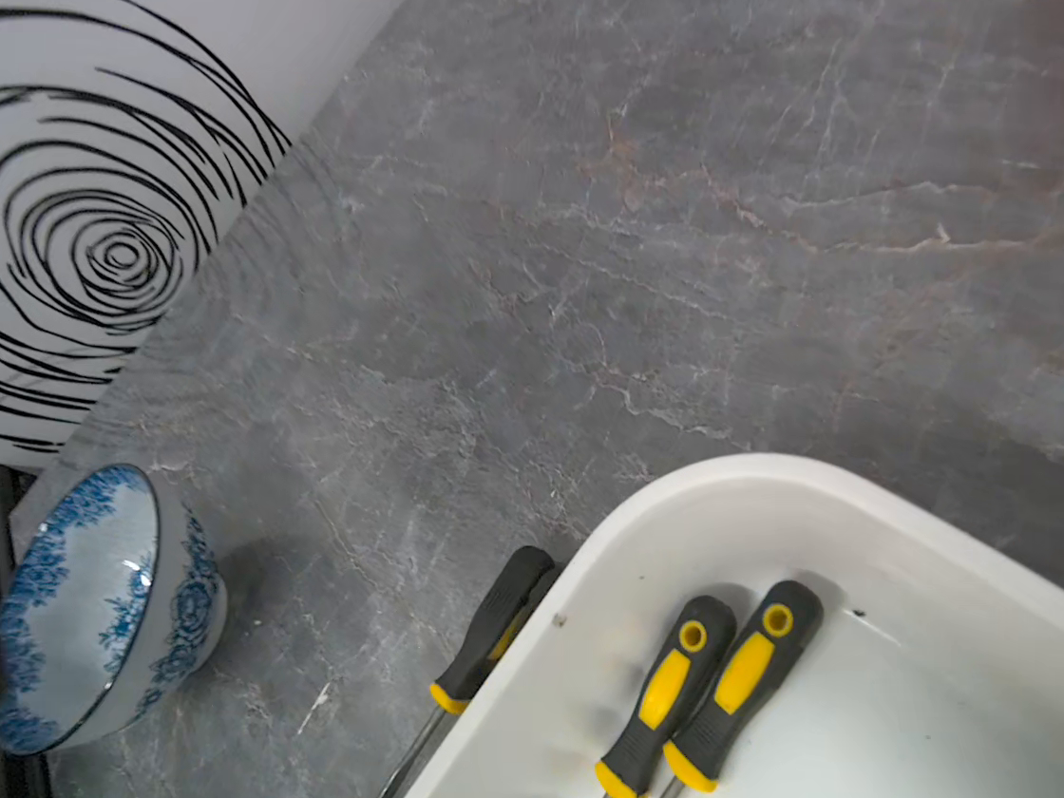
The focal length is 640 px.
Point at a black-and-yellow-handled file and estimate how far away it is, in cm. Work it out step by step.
Position in the image: (785, 620)
Edge pixels: (682, 780), (805, 586)
Apparent span = sqrt((805 - 682)^2 + (780 - 586)^2) = 230 px
True span: about 6.2 cm
Depth = focal length * true span / apparent span = 640 * 6.2 / 230 = 17.3 cm
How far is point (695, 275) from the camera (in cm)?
25.2
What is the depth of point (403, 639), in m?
0.26
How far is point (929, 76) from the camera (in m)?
0.23
